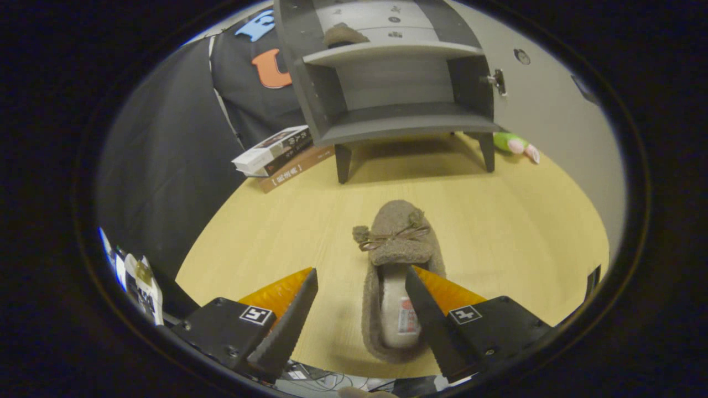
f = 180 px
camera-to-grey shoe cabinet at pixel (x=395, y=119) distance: 12.5 inches
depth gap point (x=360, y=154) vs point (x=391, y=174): 4.4 inches
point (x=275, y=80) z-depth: 21.4 inches
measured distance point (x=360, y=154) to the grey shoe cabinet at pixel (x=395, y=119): 8.3 inches
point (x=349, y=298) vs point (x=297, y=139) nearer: point (x=349, y=298)
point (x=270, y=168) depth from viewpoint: 17.4 inches
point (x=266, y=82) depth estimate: 21.5 inches
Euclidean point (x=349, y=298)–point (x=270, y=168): 16.5 inches
